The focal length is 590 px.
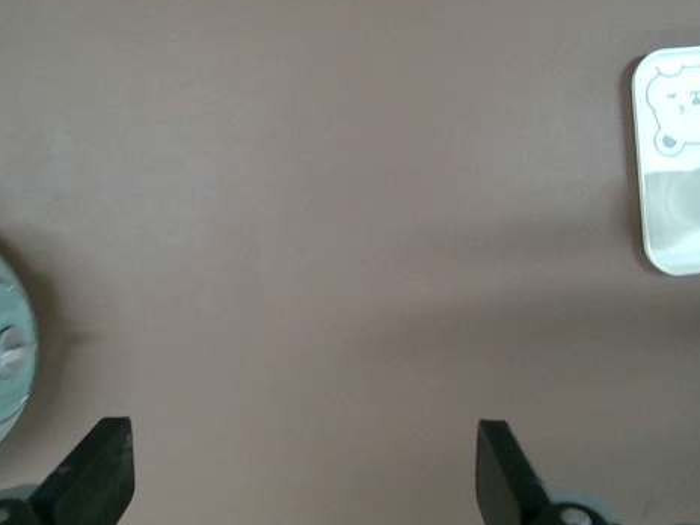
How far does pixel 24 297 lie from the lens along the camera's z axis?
1.708ft

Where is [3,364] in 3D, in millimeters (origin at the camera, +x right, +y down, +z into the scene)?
(-278, 81, 466)

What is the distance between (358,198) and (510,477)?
1.499ft

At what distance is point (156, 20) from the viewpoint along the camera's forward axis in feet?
1.77

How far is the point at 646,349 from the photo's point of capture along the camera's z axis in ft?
1.96

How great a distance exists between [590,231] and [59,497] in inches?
22.01

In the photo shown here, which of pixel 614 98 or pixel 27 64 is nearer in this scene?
pixel 27 64

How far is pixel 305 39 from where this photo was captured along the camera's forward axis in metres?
0.55

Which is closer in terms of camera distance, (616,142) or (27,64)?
(27,64)

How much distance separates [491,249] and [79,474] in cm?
49.9

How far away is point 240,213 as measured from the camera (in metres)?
0.56

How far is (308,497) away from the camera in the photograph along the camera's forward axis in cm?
59.0

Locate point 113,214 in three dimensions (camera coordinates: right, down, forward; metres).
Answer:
(-0.226, -0.046, 0.554)

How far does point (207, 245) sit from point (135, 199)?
8.1cm

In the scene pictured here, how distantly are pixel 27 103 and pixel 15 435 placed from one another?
0.32 meters

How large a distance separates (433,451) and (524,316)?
16.2 cm

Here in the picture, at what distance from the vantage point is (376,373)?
1.913 ft

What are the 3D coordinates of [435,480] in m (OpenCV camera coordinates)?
(0.085, 0.217, 0.596)

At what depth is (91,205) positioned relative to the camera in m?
0.55

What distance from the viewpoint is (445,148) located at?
1.864 feet
